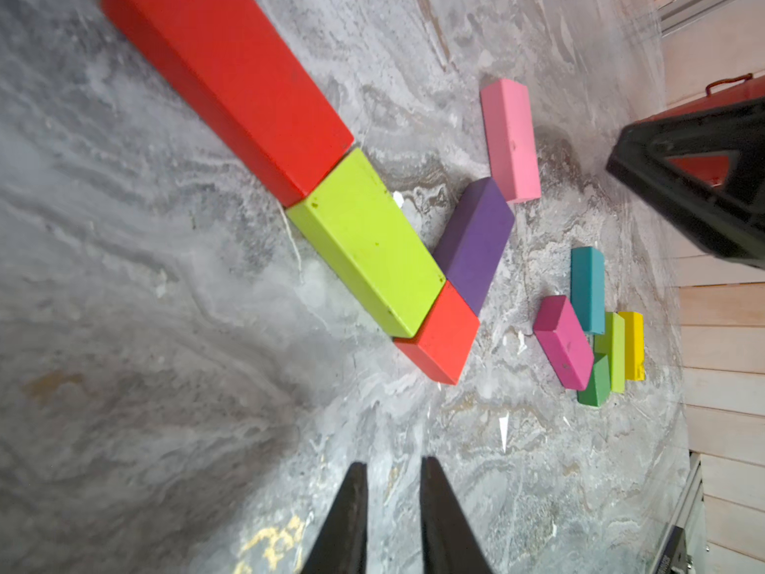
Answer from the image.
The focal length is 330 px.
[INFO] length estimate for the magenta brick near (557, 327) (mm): 64
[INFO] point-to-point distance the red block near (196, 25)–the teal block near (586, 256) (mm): 257
